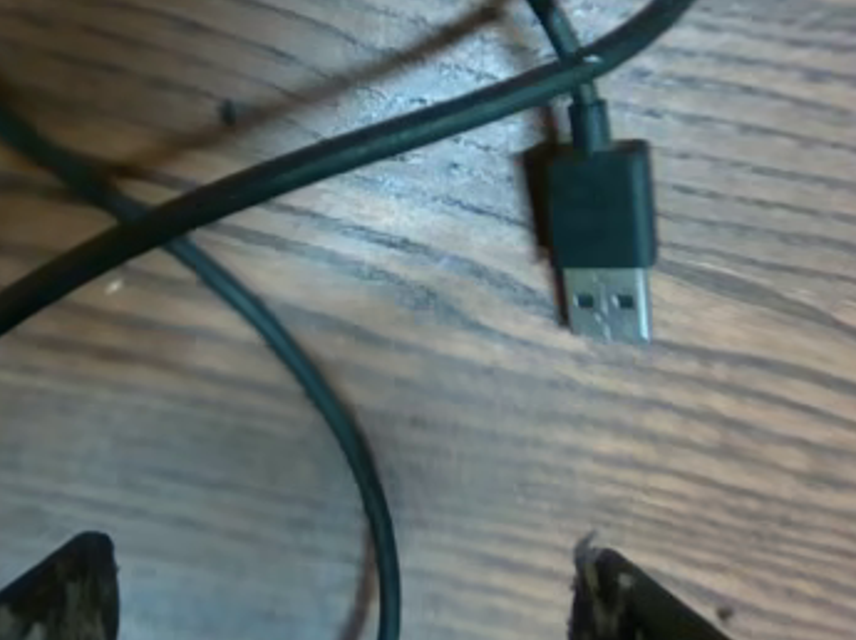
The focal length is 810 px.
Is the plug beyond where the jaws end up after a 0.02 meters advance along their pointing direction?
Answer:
yep
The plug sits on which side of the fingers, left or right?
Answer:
right
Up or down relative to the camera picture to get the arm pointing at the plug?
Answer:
up
